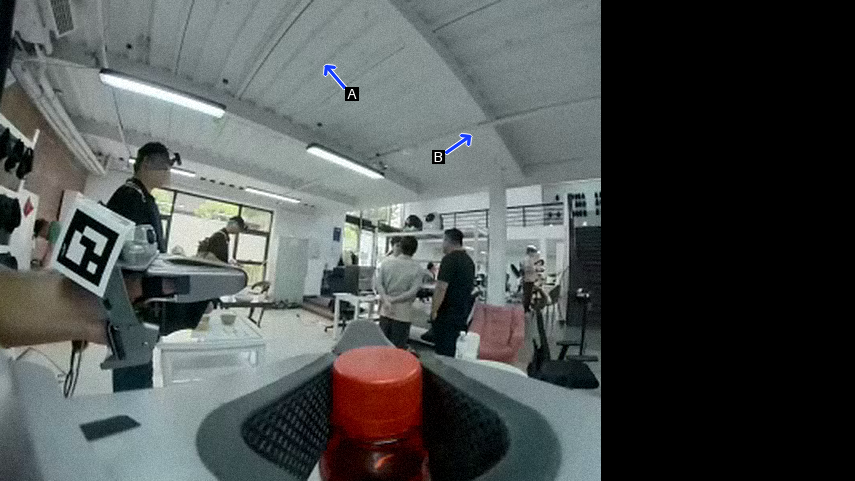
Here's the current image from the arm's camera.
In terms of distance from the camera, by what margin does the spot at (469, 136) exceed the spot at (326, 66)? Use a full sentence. The depth offset of the spot at (469, 136) relative to the spot at (326, 66) is 1.2 ft.
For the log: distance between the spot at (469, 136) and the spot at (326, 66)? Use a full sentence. A straight line from the spot at (469, 136) to the spot at (326, 66) would be 6.1 ft long.
